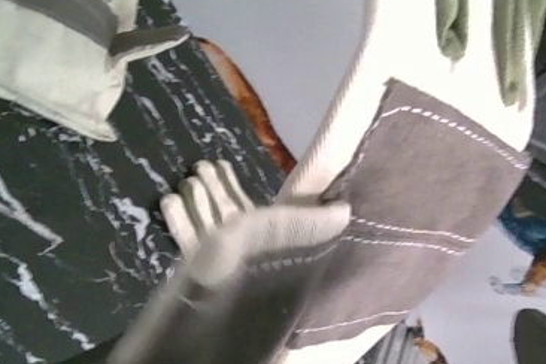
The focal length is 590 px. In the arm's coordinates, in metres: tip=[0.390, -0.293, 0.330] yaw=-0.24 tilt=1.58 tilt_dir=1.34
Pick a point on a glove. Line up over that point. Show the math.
Glove: pixel (409, 206)
Going straight down, the gripper lands: left of the picture
Offset right in the picture ≈ -0.001 m
Offset up in the picture ≈ 0.029 m
Picture right, in the arm's axes = (cos(yaw), sin(yaw)) = (cos(-0.24), sin(-0.24)) = (0.971, -0.238)
Picture up, in the arm's axes = (-sin(yaw), cos(yaw)) = (0.238, 0.971)
Move = offset right × picture right + offset up × picture up = -0.001 × (0.971, -0.238) + 0.029 × (0.238, 0.971) = (0.006, 0.028) m
Target = tip + move = (0.390, -0.293) + (0.006, 0.028) = (0.396, -0.265) m
Distance to move = √(0.006² + 0.028²) = 0.029 m
Lined up already (within 0.02 m)? 0.029 ≥ 0.02, so no
